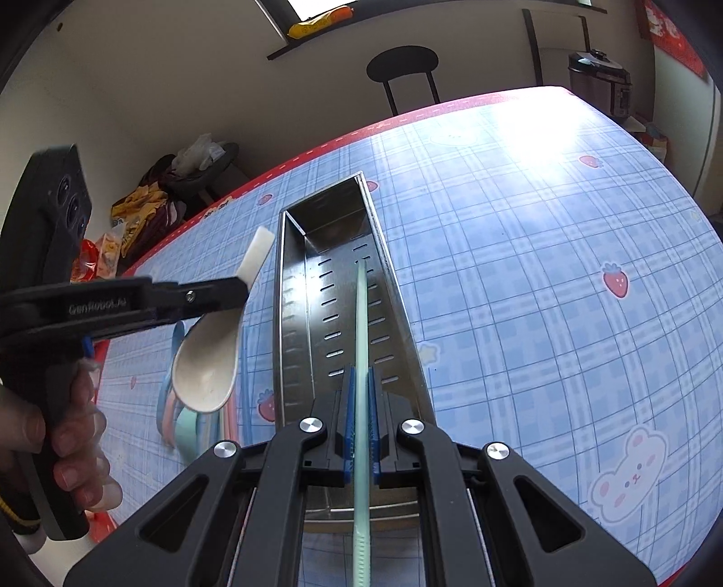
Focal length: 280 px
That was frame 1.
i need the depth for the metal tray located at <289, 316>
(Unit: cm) approximately 21.6 centimetres
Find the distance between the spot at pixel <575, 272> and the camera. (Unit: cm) approximately 16.3 centimetres
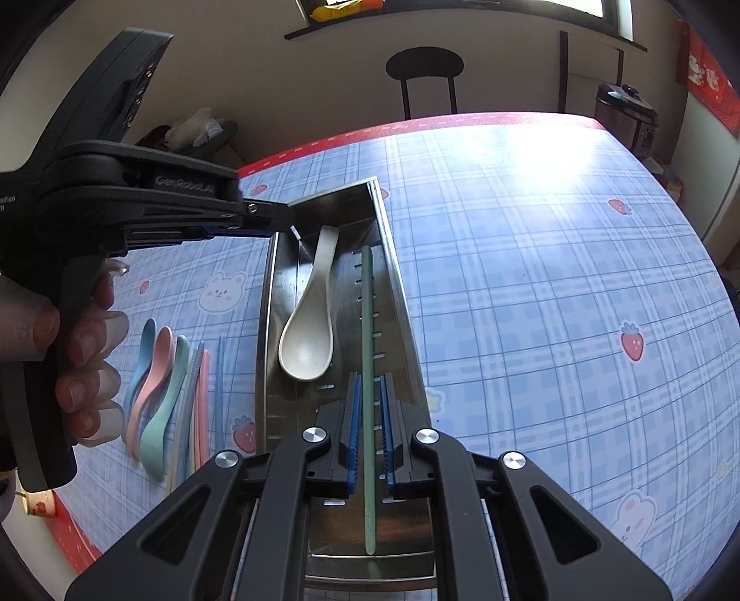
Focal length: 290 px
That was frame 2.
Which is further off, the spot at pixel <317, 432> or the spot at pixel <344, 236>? the spot at pixel <344, 236>
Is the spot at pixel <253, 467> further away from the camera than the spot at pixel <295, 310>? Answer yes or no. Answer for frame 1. no
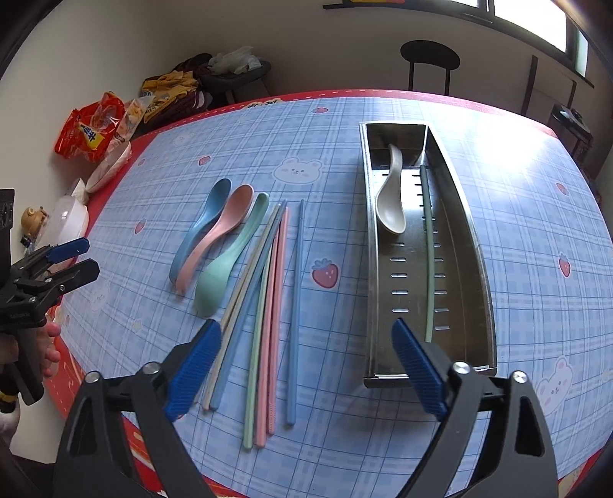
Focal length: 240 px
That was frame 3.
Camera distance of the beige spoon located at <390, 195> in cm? approximately 22.7 centimetres
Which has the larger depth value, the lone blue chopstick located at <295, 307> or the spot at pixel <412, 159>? the spot at pixel <412, 159>
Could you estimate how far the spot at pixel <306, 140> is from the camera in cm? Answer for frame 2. approximately 102.5 centimetres
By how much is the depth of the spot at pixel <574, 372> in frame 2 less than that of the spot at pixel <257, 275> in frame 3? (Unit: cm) 7.5 centimetres
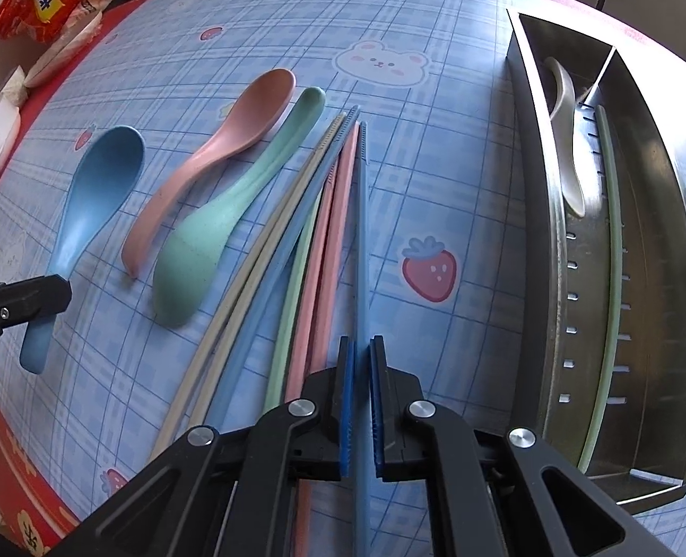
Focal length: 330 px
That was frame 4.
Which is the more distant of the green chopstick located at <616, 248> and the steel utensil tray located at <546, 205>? the green chopstick
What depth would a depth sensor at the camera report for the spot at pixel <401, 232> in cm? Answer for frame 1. approximately 25.1 centimetres
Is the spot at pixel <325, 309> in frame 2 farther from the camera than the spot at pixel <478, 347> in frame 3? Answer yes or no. yes
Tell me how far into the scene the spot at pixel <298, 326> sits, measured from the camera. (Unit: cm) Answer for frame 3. approximately 19.7 centimetres
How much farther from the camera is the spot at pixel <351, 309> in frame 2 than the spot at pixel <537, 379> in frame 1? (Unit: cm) 6.8 centimetres
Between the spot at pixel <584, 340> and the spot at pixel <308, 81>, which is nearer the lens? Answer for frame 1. the spot at pixel <584, 340>
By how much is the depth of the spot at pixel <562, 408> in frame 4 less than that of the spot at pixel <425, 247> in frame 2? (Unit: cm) 11.8 centimetres
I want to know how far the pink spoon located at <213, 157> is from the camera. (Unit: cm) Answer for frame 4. approximately 16.1 centimetres
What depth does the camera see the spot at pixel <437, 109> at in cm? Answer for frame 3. approximately 31.9 centimetres
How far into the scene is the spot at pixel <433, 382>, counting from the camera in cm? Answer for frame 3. approximately 6.2 centimetres
